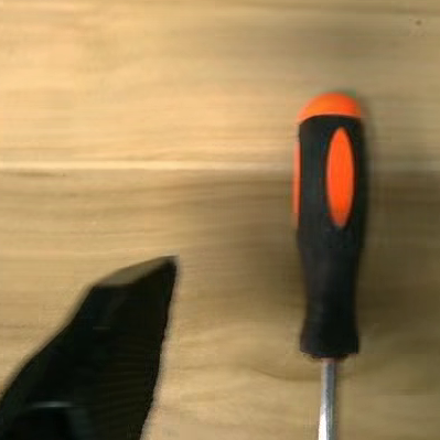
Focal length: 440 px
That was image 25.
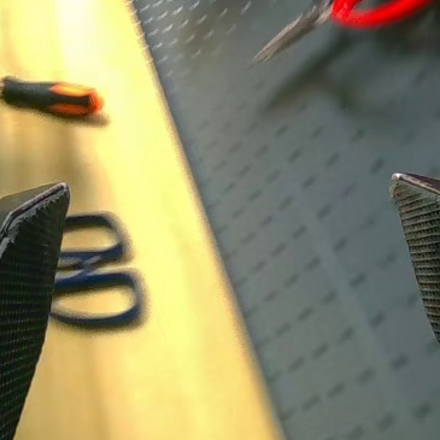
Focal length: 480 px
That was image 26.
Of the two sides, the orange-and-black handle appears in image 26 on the left.
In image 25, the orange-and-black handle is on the right.
